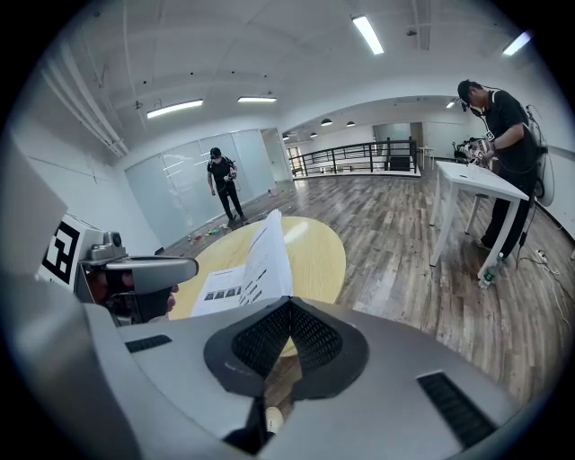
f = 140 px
The point at (373, 137) nearer to the lens than the point at (276, 110)?
(1) Yes
(2) No
Answer: 1
How far off is the point at (220, 137) from whoever took this picture?
(1) 2.31m
(2) 3.40m
Answer: 2
Depth to the point at (348, 154), please.
(1) 2.06m
(2) 8.28m
(3) 16.62m
(4) 4.13m
Answer: 4
In terms of distance to the camera, which is greater: the point at (175, 234) or the point at (227, 252)?
(1) the point at (227, 252)
(2) the point at (175, 234)
Answer: 2
What's the range from the camera to the point at (264, 197)?
(1) 4.47m
(2) 9.61m
Answer: 1
